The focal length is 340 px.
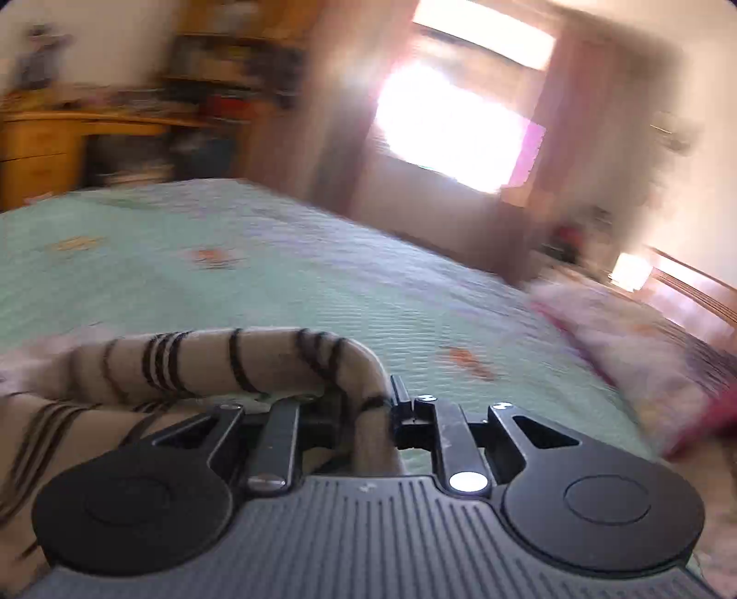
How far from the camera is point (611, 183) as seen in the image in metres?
1.916

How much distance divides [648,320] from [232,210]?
1.425m

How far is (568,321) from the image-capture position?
3.739ft

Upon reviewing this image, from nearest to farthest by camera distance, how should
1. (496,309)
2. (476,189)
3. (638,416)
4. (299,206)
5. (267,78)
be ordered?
(638,416), (496,309), (299,206), (267,78), (476,189)

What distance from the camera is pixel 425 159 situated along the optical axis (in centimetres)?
223.0

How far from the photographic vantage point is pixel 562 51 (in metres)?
1.670

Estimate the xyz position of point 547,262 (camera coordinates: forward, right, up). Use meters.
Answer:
(2.014, 1.166, 0.236)

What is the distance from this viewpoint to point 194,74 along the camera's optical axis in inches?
69.28

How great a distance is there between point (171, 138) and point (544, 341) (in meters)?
2.409

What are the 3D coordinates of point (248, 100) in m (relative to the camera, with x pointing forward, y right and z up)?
(1.828, -0.751, 1.255)

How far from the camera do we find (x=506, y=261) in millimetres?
2240

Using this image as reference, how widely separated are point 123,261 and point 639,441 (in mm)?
1151

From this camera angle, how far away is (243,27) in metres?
1.625

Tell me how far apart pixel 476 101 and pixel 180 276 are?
2.341m

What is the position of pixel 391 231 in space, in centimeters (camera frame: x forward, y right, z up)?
(234.1, 16.1, 46.5)

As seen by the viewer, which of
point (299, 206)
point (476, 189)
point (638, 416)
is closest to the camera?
point (638, 416)

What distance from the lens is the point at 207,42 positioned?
168.0 cm

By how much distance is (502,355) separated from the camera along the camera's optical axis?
747 millimetres

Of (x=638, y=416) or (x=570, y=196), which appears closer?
(x=638, y=416)

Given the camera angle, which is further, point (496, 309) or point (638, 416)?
point (496, 309)

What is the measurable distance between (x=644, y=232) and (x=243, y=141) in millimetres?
2575

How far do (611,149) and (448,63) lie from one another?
1.333 m

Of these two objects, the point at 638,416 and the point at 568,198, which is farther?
the point at 568,198
